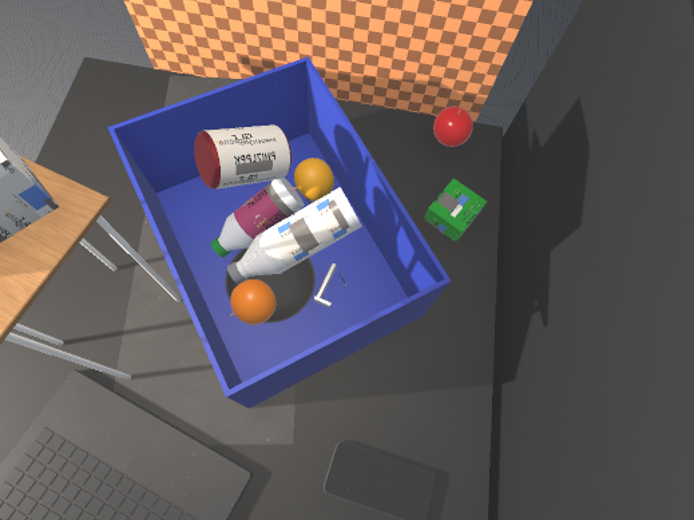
[request] What's the depth of the can at pixel (242, 155) in this frame?
[reply] 58.3 cm
[request] Which is further into the scene, the bottle at pixel (257, 215) or pixel (15, 239)?
[reply] the bottle at pixel (257, 215)
[request] How far does the camera sit from pixel (579, 158)?
[reply] 56.7 cm
[request] From where this photo was taken, how far away is the box at pixel (455, 210)?
[reply] 75.2 cm
[request] What is the depth value of pixel (151, 471)?
[reply] 60.7 cm
[request] Estimate how far from the lens pixel (610, 127) is.
[reply] 50.6 cm
[request] Can you tell me which is farther away, pixel (657, 149) or pixel (347, 444)?
[reply] pixel (347, 444)
[request] Depth of pixel (292, 302) from the viewer?
[reply] 70.8 cm
